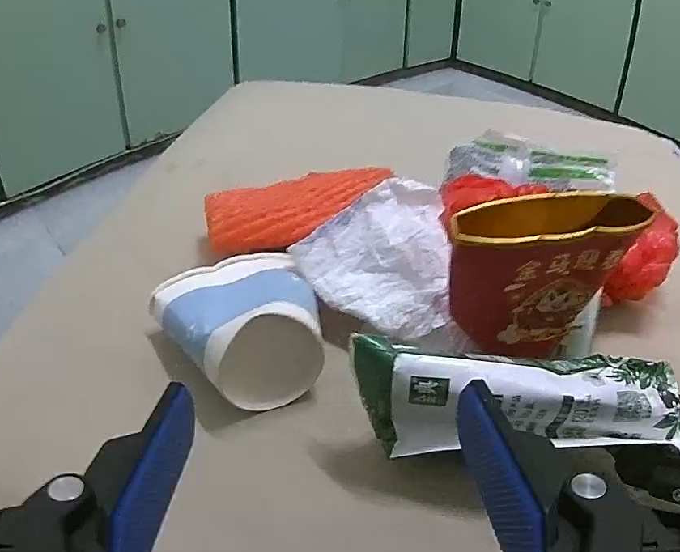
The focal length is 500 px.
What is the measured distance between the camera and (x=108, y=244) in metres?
0.313

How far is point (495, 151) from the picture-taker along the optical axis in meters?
0.300

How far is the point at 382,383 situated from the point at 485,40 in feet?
8.140

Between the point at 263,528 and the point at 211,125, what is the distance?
39.7cm

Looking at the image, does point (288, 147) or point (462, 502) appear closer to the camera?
point (462, 502)

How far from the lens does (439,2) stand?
2.104 metres

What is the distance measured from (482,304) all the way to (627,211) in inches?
3.03

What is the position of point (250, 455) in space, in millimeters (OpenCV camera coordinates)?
(-38, 77, 201)

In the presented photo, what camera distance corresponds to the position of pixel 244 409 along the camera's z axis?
0.690 feet

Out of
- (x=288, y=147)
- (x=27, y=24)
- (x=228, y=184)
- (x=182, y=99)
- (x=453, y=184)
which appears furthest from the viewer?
(x=182, y=99)

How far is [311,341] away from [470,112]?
1.339ft

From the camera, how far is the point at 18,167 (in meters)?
1.183

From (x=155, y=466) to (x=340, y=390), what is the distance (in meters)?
0.147

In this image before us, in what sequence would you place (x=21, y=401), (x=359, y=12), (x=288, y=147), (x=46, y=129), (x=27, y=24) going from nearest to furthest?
(x=21, y=401)
(x=288, y=147)
(x=27, y=24)
(x=46, y=129)
(x=359, y=12)

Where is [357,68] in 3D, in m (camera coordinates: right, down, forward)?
(0.077, -0.869, 1.952)

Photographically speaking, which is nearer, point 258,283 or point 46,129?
point 258,283

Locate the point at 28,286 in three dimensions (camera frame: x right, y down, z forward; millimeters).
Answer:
(-729, 30, 999)

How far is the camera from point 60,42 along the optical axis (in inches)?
42.97

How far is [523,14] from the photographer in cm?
198.8

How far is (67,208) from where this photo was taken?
4.133ft

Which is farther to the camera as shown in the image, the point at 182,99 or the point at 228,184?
the point at 182,99

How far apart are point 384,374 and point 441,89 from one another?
216.4 cm

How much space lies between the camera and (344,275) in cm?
24.7
